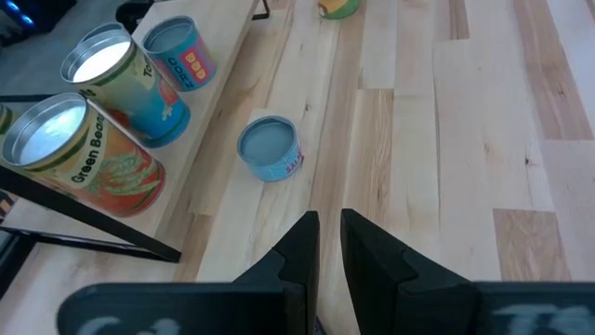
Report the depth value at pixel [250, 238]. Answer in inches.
11.9in
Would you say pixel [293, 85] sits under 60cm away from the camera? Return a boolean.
true
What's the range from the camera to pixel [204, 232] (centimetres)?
31.7cm
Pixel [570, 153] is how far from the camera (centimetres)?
27.6cm
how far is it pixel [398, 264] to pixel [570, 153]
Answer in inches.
12.3in
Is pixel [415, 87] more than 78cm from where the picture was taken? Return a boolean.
false
